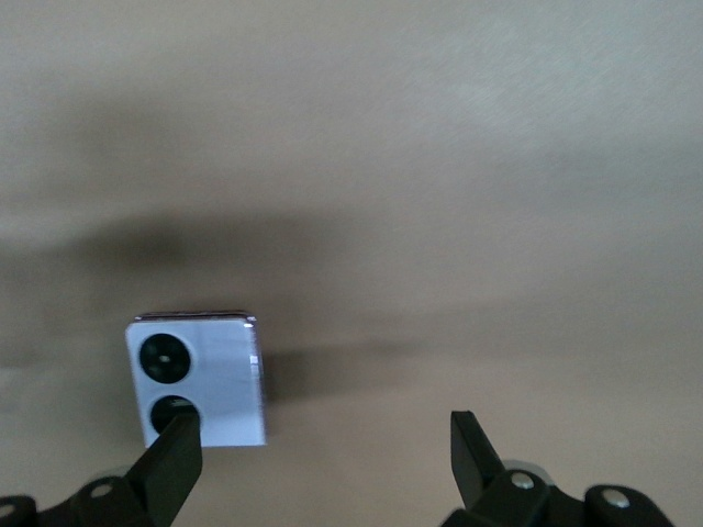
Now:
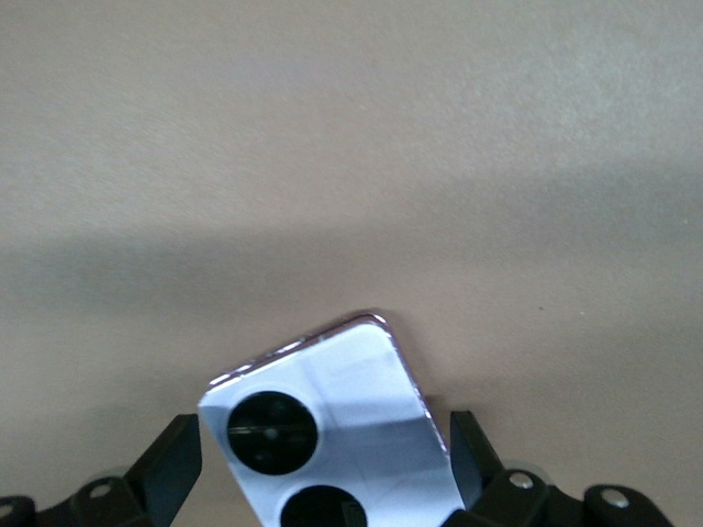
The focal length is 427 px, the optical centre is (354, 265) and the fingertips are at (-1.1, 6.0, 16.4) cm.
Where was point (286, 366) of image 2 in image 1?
[187, 325]
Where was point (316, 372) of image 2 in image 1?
[204, 336]
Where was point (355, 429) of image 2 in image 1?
[217, 372]
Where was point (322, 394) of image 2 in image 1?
[202, 349]
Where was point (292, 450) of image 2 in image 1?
[173, 372]
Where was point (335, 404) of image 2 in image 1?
[208, 356]
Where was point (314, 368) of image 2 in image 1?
[203, 333]
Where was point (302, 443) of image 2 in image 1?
[180, 370]
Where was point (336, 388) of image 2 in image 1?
[212, 348]
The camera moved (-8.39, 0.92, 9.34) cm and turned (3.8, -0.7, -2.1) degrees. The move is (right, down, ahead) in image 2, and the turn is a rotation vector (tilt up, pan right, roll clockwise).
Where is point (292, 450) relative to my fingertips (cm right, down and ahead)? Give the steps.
In image 1: (173, 372)
Lens distortion: small
Corrected for the turn = (173, 372) rotated by (-3.8, 0.7, 2.1) degrees = (171, 395)
Disparity in x = 171 - 292 = -121 px
Pixels from centre = 171 - 354 = -183 px
Depth = (focal length × move right - pixels from centre × move ahead) / disparity = (427 × (-8.39) - (-183) × 9.34) / (-121) = (-3582.53 - (-1709.22)) / (-121) = -1873.31 / (-121) = 15.5 cm
Right of the camera = (x - centre x) × depth / focal length = (292 - 354) × 15.5 / 427 = -2.3 cm
Down from the camera = (y - centre y) × depth / focal length = (450 - 265) × 15.5 / 427 = 6.7 cm
Offset = (right, down, depth) - fingertips = (-2.3, 6.7, 15.5) - (-1.1, 6.0, 16.4) = (-1.2, 0.7, -0.9) cm
Is that point where the fingertips would close? yes
